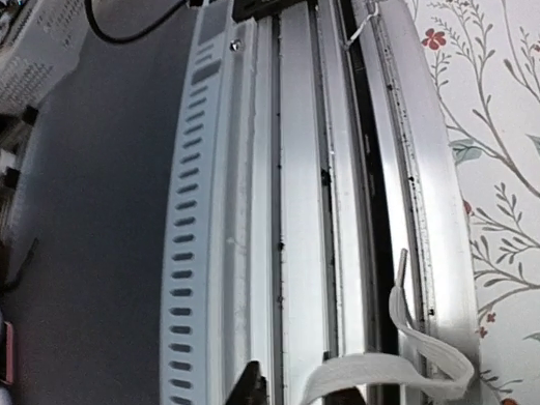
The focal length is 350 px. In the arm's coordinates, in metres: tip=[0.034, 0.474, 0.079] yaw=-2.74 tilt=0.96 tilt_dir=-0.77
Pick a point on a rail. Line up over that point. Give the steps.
Rail: pixel (299, 206)
Going straight down, the gripper lands at: (359, 361)
Offset right in the image ~ -0.025 m
Offset up in the image ~ 0.077 m
Image right, in the arm's axes = (cos(yaw), sin(yaw)) = (cos(-2.74), sin(-2.74)) = (-0.920, -0.391)
Image up, in the arm's axes = (-sin(yaw), cos(yaw)) = (0.391, -0.920)
Move = offset right * image right + offset up * image up = -0.025 * (-0.920, -0.391) + 0.077 * (0.391, -0.920) = (0.053, -0.061) m
New position = tip + move = (0.034, 0.474) + (0.053, -0.061) = (0.087, 0.413) m
Distance to move = sqrt(0.053**2 + (-0.061)**2) = 0.081 m
Lined up before the move (within 0.02 m)? 0.081 >= 0.02, so no
